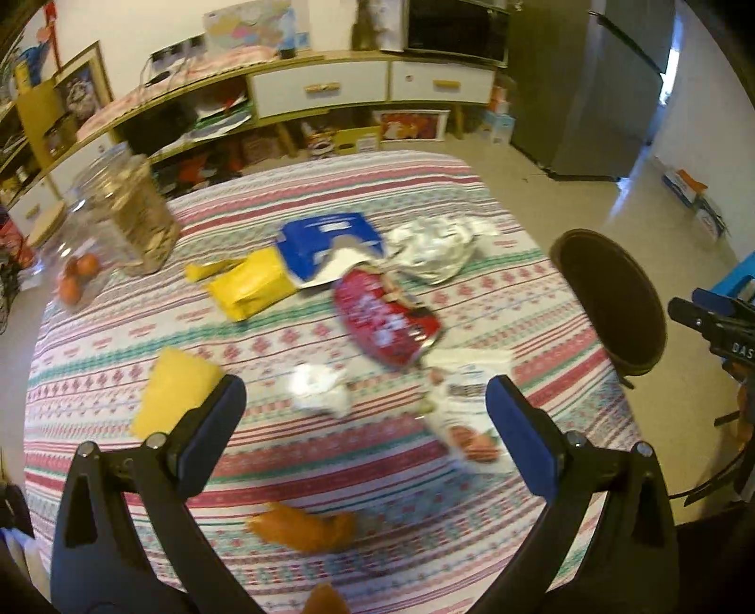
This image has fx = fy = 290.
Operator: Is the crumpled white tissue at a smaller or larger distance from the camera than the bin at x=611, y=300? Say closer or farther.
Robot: closer
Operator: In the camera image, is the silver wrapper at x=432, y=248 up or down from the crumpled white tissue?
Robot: up
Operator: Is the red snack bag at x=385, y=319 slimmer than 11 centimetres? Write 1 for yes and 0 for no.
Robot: 1
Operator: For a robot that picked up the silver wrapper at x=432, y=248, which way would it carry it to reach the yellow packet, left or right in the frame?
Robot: left
